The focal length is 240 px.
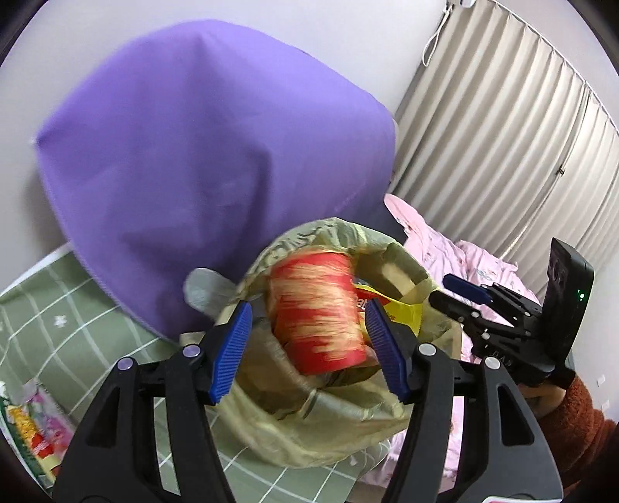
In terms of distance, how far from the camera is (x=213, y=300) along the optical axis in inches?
7.99

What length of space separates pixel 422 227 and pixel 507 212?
42.04 inches

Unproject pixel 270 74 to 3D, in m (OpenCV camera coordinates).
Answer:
(-0.036, -0.178, 0.194)

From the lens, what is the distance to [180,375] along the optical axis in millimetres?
63

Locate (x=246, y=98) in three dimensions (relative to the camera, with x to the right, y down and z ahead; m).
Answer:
(-0.054, -0.136, 0.179)

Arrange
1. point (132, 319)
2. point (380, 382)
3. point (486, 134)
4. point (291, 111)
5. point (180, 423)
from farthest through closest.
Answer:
point (486, 134) → point (291, 111) → point (132, 319) → point (380, 382) → point (180, 423)

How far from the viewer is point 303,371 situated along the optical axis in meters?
0.15

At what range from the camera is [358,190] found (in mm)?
653

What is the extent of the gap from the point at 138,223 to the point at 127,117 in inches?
3.63

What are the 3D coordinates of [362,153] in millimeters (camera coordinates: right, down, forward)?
(130, -222, 508)

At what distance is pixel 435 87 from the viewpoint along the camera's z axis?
1371mm

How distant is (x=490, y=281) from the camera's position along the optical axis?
3.471 feet

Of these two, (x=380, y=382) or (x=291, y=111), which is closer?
(x=380, y=382)

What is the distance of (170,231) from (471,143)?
206.4cm

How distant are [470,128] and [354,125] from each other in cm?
172.0

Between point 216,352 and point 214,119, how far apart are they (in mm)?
182

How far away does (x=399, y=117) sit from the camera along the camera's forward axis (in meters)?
1.64

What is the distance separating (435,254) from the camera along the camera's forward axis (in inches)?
46.12

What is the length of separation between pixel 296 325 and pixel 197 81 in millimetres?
209

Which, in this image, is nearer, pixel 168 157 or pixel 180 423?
pixel 180 423

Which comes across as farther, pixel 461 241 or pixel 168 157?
pixel 461 241

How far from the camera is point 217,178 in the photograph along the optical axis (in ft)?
0.66

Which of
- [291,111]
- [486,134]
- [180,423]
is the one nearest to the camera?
[180,423]
